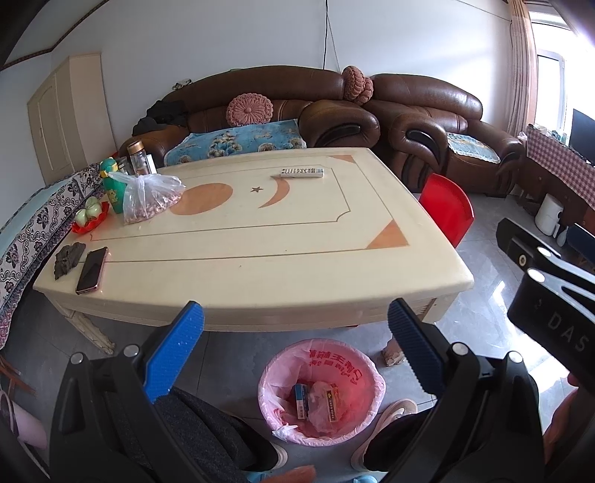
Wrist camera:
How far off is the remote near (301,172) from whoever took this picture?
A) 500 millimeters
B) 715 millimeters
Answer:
B) 715 millimeters
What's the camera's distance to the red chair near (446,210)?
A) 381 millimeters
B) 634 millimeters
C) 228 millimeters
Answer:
B) 634 millimeters
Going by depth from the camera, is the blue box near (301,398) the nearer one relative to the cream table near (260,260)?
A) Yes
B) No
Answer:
B) No
